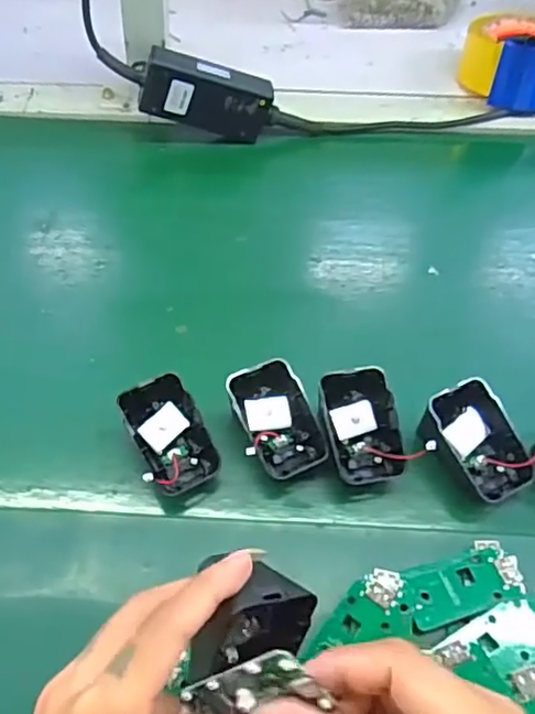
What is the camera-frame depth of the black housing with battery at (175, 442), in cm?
38.0
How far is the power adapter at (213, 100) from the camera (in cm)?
56.7
